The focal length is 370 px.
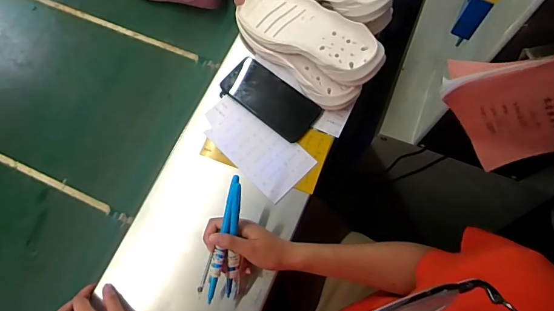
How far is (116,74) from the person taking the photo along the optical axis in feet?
2.22

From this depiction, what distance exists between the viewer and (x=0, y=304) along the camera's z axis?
0.56m

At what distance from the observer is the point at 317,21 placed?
1.935 feet

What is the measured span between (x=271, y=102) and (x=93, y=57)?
1.182ft

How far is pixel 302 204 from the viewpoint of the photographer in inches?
21.84

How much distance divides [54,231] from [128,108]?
234 mm

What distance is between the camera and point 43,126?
651 mm

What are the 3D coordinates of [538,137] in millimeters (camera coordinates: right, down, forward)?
(300, -21, 420)

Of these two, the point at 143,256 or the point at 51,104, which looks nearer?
the point at 143,256

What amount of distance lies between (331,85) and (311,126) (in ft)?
0.24

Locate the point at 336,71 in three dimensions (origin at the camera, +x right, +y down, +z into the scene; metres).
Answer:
(0.089, -0.126, 0.548)

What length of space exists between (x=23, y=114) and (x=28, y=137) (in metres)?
0.05

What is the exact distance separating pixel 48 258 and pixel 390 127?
1.986ft

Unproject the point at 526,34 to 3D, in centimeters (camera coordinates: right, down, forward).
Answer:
(22.5, -10.9, 33.0)

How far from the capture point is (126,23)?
0.72 m

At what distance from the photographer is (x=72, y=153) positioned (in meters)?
0.63

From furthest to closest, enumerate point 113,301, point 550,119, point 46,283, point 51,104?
point 51,104 > point 46,283 > point 113,301 > point 550,119

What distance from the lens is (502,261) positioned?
0.30 meters

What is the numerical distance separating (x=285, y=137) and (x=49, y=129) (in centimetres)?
42.1

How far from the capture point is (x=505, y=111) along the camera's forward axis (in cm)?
40.4

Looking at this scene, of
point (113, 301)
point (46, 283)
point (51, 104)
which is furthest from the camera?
point (51, 104)

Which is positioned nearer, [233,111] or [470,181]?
[233,111]

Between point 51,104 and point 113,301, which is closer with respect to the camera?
point 113,301
